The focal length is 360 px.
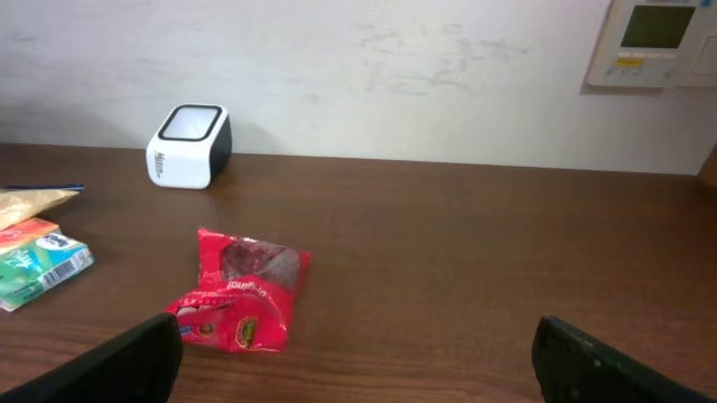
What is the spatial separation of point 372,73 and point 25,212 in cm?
47.3

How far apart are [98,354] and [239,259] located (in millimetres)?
257

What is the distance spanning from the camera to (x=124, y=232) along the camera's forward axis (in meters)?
0.42

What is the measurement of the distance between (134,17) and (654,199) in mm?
829

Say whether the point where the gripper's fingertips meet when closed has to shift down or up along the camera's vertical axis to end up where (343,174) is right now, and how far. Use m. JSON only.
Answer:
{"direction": "up", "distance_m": 0.076}

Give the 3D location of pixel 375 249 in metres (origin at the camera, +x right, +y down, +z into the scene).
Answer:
(0.023, 0.055, 0.406)

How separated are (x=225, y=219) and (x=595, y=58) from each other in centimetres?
58.0

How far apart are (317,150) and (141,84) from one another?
309 mm

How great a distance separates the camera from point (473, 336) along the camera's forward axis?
30.5 centimetres

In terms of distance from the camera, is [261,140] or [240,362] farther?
[261,140]

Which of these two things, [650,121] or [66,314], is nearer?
[66,314]

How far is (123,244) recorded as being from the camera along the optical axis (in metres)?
0.40

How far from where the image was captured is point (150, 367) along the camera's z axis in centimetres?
8.2

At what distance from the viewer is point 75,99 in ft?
2.02

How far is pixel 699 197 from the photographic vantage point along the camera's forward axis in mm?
549

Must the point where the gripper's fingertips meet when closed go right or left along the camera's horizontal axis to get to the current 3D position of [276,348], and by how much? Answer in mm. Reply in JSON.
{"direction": "left", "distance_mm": 62}

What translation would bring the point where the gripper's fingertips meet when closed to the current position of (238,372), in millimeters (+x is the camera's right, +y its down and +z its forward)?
(-87, 93, 174)

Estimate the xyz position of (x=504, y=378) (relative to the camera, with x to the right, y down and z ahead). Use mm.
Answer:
(112, 135, 271)

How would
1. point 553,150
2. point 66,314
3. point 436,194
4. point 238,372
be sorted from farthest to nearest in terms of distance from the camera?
point 553,150 > point 436,194 > point 66,314 > point 238,372

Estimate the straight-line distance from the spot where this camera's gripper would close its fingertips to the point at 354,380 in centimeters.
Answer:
19.7

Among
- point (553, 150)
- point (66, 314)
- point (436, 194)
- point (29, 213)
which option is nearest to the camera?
point (66, 314)

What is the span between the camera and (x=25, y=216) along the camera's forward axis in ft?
1.25

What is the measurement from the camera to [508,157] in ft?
2.06

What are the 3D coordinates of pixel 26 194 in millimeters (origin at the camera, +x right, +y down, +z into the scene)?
(-380, -7, 416)

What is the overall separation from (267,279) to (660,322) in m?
0.35

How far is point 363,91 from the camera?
586 mm
